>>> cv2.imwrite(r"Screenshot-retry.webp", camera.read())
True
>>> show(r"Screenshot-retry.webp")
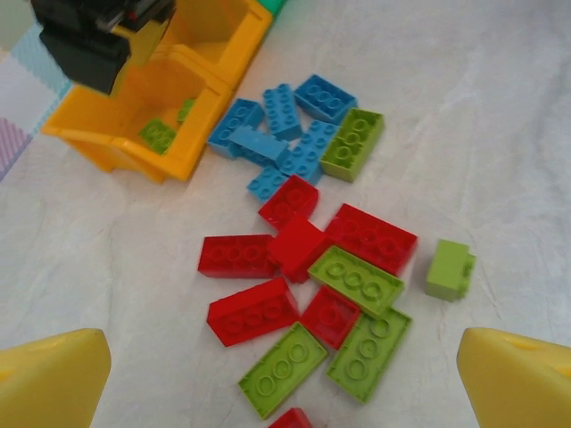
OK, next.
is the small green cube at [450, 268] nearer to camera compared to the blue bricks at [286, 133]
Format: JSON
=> {"estimate": true}
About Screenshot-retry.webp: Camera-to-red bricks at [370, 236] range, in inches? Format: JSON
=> {"estimate_in": 10.4}
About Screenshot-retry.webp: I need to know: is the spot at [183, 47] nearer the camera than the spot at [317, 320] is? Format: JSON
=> {"estimate": false}
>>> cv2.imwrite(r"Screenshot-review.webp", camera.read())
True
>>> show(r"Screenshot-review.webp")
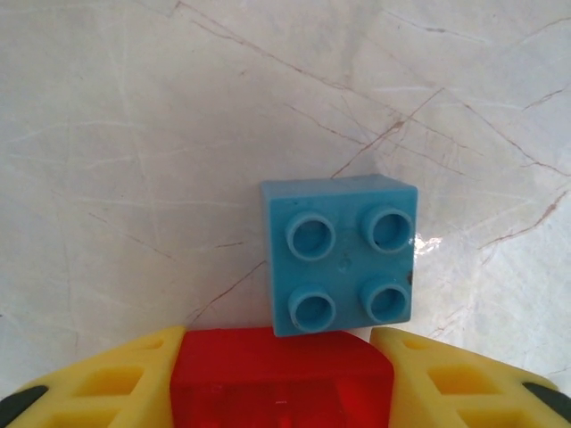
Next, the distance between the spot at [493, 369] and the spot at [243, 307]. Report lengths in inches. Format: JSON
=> {"estimate_in": 2.3}
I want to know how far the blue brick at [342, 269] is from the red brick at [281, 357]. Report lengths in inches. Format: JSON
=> {"estimate_in": 1.0}
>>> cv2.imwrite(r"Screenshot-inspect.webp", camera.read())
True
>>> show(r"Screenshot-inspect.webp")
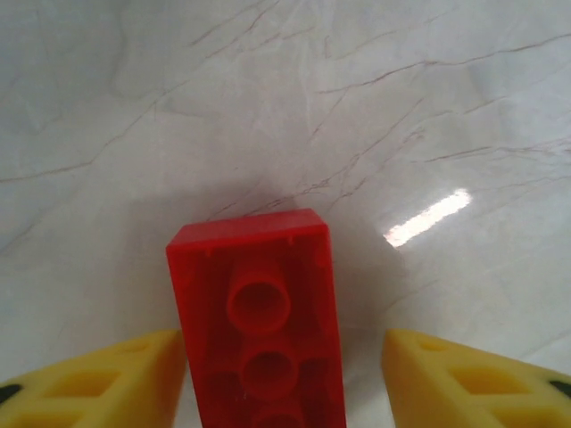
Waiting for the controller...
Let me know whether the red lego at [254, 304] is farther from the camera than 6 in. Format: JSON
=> {"estimate": false}
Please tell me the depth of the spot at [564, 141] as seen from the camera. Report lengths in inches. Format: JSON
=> {"estimate_in": 3.7}
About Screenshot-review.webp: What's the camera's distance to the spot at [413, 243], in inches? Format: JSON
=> {"estimate_in": 3.0}
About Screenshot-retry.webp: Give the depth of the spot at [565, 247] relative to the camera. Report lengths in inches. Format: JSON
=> {"estimate_in": 9.2}
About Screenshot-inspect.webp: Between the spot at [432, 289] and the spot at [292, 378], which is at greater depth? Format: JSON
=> {"estimate": "spot at [432, 289]"}
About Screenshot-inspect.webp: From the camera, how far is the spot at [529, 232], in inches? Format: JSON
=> {"estimate_in": 3.8}
